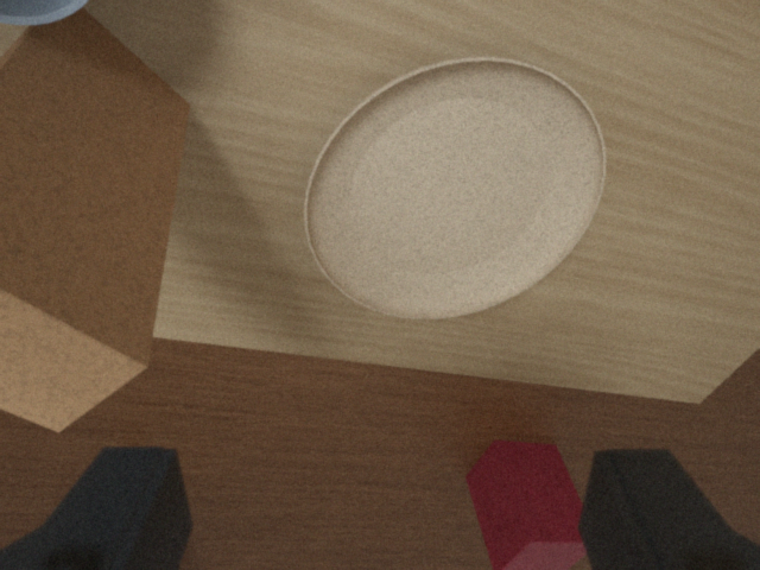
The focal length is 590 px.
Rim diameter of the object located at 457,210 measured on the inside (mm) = 235
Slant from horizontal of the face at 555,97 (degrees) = 26
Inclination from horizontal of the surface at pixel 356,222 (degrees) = 2
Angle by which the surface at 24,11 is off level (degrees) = 89
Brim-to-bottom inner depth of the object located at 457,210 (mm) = 21
